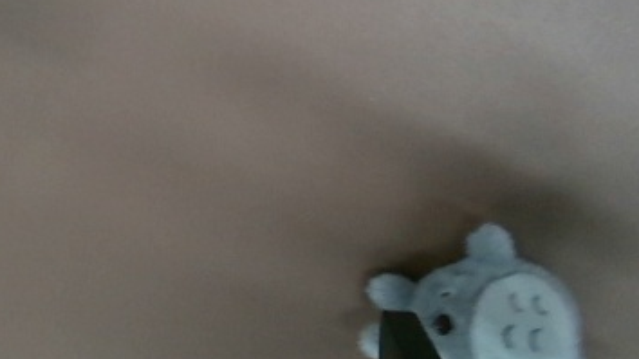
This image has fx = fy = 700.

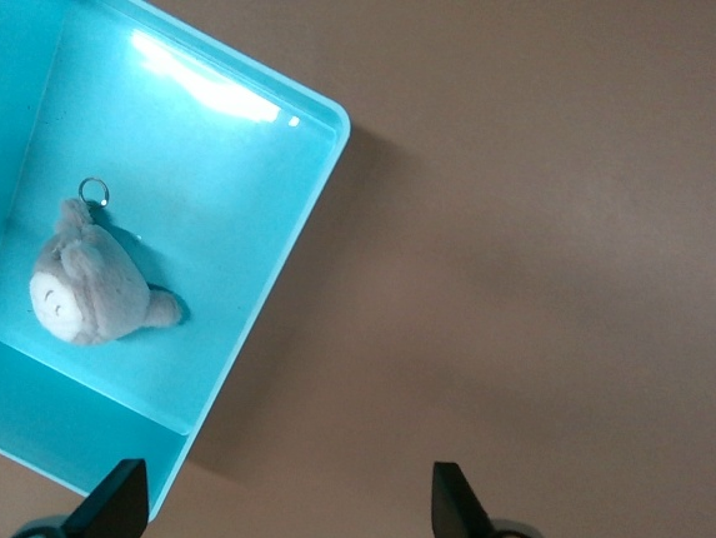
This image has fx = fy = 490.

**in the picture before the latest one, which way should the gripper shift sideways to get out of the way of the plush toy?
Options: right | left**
left

